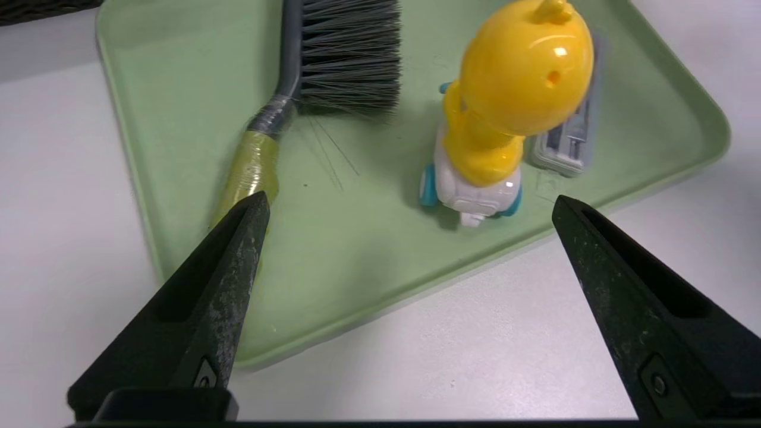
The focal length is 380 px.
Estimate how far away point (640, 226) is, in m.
0.246
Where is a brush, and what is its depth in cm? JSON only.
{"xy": [339, 33], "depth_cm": 22.4}
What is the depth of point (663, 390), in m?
0.075
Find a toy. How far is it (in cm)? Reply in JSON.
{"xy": [516, 93], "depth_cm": 14.6}
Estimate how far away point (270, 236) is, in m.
0.220
